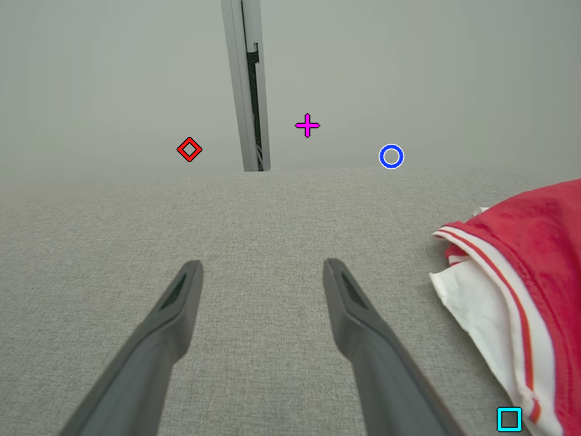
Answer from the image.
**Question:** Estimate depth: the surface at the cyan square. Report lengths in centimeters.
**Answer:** 15.0 cm

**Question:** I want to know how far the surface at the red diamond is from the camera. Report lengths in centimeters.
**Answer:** 69.6 cm

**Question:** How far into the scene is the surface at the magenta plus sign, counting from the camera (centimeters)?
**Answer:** 68.7 cm

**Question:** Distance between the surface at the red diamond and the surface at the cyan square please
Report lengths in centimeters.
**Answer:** 70.0 cm

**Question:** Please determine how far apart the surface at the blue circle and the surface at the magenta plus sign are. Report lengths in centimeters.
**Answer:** 20.7 cm

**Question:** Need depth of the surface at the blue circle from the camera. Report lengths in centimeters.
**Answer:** 72.4 cm

